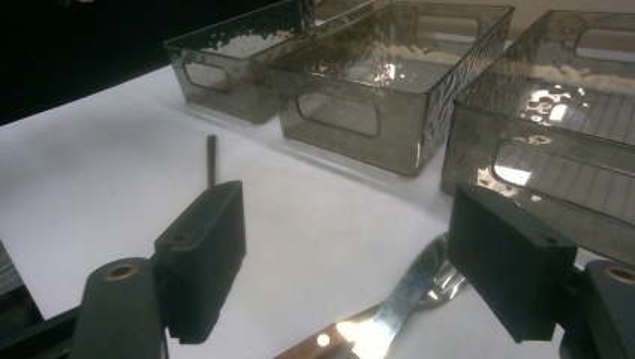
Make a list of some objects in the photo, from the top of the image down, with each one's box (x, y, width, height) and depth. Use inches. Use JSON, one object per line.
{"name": "gray transparent plastic bin", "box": [165, 0, 208, 124], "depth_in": 13.7}
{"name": "gray transparent plastic bin", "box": [270, 1, 244, 176], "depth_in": 9.4}
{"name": "gray transparent plastic bin", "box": [442, 12, 193, 253], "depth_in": 6.8}
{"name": "thin dark metal utensil", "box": [207, 135, 10, 53], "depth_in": 13.7}
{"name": "silver butter knife", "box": [352, 236, 94, 123], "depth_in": 6.6}
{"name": "silver fork", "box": [418, 259, 51, 51], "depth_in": 7.7}

